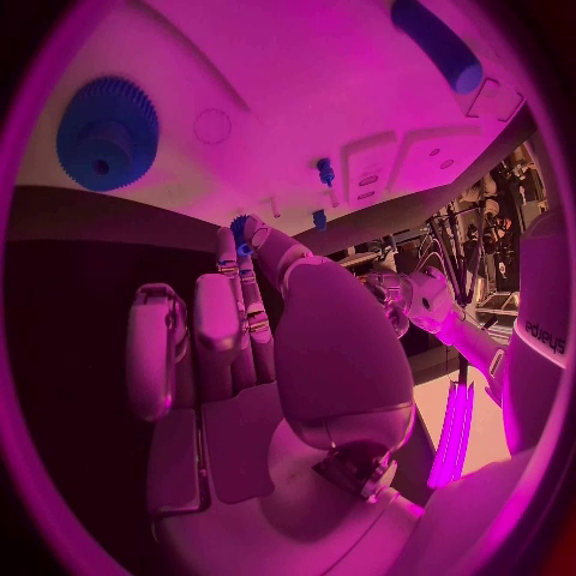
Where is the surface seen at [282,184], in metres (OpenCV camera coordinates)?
(0.000, -0.084, 0.152)

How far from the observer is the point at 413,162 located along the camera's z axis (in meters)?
0.129

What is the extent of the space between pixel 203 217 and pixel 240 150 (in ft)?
0.289

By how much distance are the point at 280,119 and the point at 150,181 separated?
0.330ft

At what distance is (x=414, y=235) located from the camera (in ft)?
3.382

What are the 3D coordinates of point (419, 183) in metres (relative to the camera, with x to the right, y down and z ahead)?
(0.209, -0.129, 0.176)

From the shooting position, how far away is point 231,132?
0.271 ft

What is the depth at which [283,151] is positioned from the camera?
0.367ft

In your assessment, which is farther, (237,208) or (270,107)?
(237,208)

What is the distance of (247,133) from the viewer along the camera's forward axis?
8.8cm

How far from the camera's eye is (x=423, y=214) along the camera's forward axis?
355mm

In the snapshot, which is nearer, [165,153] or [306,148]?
[165,153]

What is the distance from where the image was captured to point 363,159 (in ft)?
0.399

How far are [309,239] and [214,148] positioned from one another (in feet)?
1.024

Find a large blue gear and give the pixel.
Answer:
(107, 133)

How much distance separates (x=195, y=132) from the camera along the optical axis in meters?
0.072
